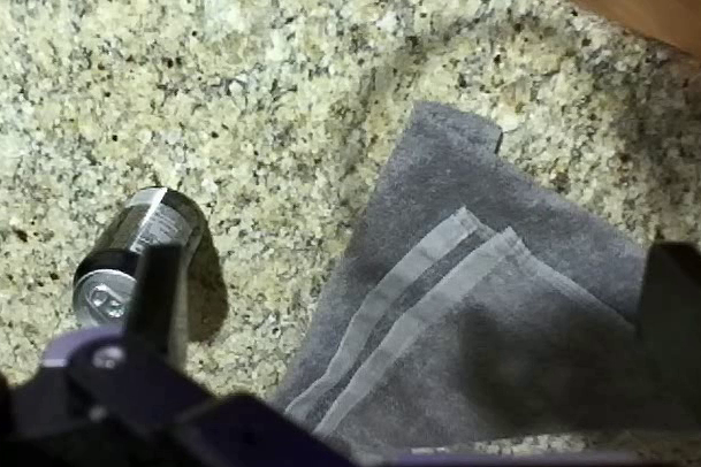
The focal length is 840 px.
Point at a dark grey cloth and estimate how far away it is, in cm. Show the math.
Pixel: (469, 346)
Endpoints: (346, 248), (681, 414)
Size in the image = √((681 - 346)² + (414 - 248)²) = 374 px
True size ≈ 27.8 cm
Distance = focal length × true size / size in the image = 840 × 27.8 / 374 = 62.4 cm
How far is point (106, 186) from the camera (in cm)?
63.4
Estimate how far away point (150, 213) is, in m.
0.584
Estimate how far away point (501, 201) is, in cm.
56.9
